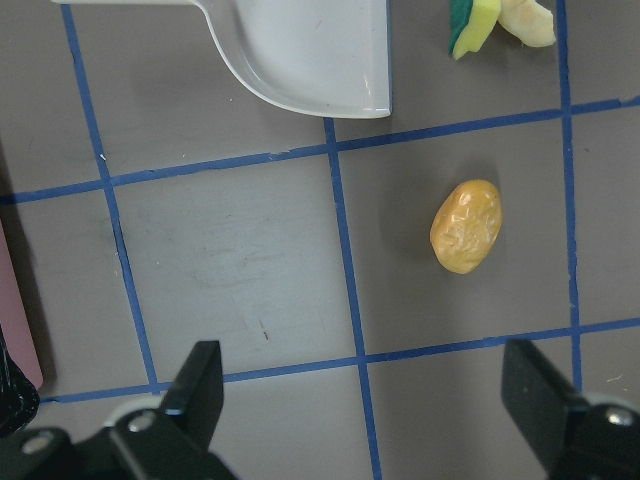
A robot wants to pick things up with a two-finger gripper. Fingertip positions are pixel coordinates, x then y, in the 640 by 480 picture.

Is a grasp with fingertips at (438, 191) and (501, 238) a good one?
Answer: Yes

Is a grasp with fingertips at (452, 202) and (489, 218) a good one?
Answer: No

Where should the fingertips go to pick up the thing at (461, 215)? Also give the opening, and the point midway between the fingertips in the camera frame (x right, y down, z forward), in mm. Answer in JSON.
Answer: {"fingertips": [[429, 208], [498, 241]], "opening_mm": 80, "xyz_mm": [138, -13, 473]}

